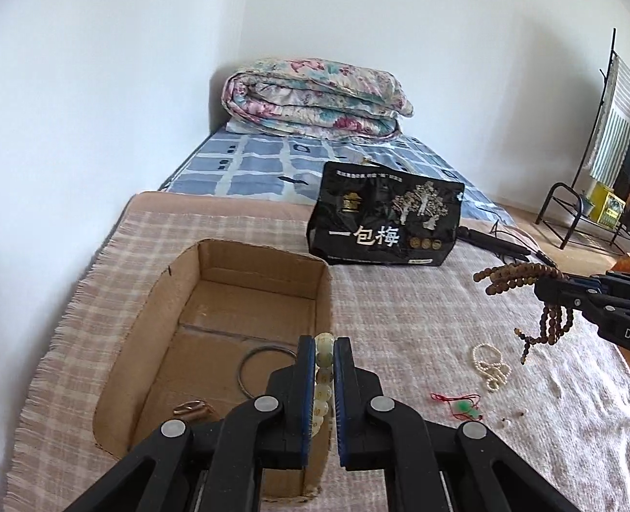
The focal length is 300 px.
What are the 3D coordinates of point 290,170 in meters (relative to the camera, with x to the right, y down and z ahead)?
(-0.066, -0.226, 0.766)

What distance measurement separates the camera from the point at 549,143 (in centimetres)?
158.5

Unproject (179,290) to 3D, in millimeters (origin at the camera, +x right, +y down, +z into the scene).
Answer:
(-155, 39, 315)

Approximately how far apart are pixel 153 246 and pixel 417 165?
98.7 cm

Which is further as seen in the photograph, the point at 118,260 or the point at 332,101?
the point at 332,101

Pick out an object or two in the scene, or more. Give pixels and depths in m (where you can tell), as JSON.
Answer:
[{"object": "watch", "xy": [193, 410], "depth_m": 0.209}, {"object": "dark ring", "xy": [267, 371]}]

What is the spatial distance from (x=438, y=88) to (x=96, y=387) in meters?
1.876

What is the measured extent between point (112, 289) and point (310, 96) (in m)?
0.984

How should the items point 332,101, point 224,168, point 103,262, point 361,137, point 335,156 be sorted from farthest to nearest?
1. point 361,137
2. point 332,101
3. point 335,156
4. point 224,168
5. point 103,262

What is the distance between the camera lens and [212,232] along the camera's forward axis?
47.4cm

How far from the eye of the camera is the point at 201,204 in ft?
1.762

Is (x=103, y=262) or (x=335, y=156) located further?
(x=335, y=156)

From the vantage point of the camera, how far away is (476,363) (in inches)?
12.59

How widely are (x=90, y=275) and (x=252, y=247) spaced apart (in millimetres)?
247

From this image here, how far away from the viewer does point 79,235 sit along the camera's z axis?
33.5 cm

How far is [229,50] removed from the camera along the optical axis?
1.056 meters

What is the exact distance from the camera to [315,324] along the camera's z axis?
1.094 ft

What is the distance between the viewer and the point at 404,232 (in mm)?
447
